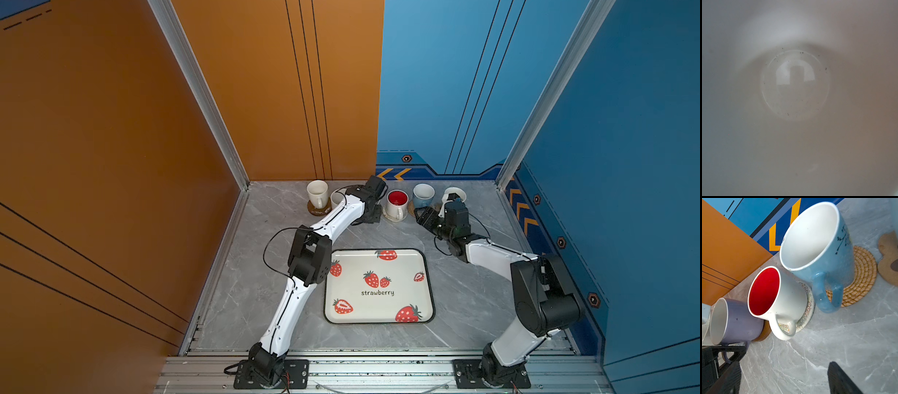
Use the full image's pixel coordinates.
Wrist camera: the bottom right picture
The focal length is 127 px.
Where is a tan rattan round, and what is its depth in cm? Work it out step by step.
Location: (861, 274)
Edge pixels: (855, 302), (867, 250)
Size in the image = sqrt((867 - 855)^2 + (302 - 250)^2) = 53 px
Physical size: about 8.1 cm
Depth = focal length * physical size / size in the image = 127 * 8.1 / 53 = 19.4 cm
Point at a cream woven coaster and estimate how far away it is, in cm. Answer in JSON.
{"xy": [807, 312], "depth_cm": 24.0}
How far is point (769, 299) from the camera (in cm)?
26.4
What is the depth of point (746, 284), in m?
0.457
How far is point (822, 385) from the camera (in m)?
0.189
